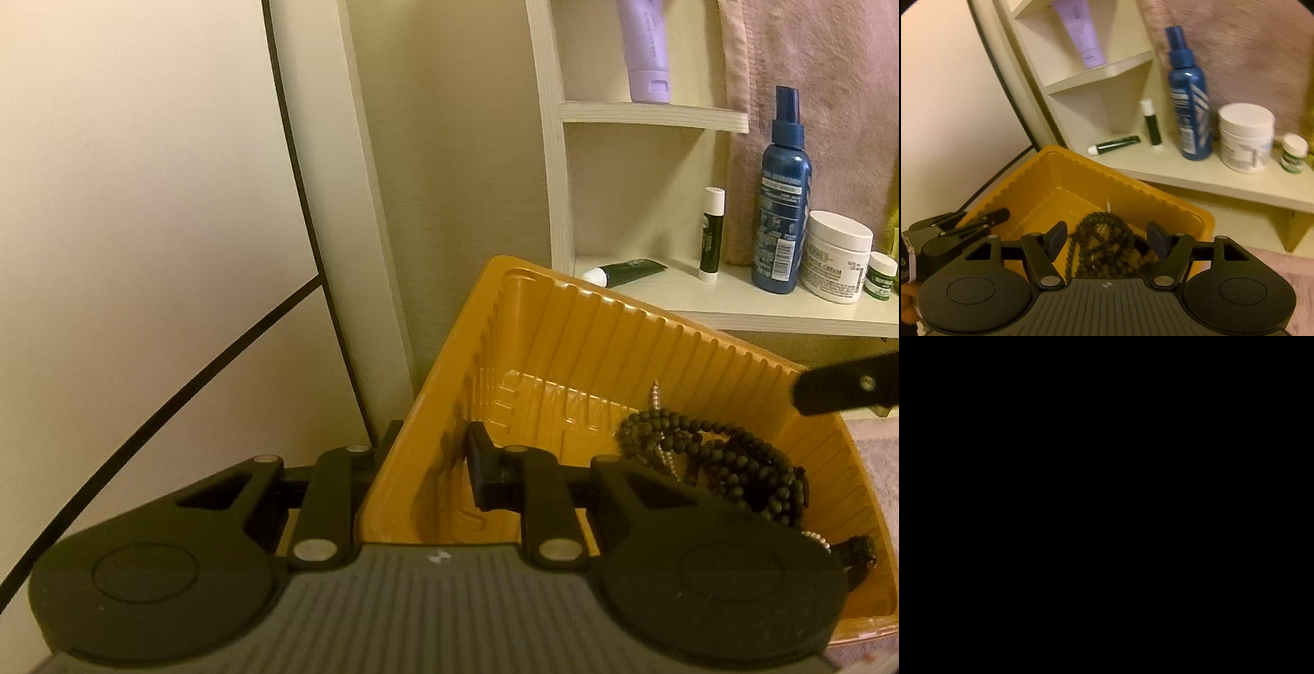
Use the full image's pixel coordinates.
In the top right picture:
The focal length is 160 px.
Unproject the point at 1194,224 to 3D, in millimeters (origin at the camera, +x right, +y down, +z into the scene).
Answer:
(95, 51, 158)

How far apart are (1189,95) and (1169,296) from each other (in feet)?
0.49

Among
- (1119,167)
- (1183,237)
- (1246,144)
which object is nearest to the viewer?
(1183,237)

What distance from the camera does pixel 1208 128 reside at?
14.6 centimetres

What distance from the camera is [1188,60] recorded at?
114 millimetres

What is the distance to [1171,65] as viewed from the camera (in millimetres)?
123

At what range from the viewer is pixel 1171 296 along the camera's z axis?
4.7 cm

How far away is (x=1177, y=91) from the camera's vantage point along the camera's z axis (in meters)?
0.13

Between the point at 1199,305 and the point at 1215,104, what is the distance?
0.590ft

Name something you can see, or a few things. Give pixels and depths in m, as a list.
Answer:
- shelf [1197, 176]: 0.148 m

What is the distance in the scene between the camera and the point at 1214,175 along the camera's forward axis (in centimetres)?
14.0

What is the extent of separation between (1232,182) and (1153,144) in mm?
101

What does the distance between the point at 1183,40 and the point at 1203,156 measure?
0.387 ft

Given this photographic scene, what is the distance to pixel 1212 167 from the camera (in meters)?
0.15

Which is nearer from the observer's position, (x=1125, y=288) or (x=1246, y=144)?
(x=1125, y=288)

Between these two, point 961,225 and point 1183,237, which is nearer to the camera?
point 1183,237

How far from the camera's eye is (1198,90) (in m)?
0.13

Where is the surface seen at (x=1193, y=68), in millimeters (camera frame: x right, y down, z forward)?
(79, -94, 117)
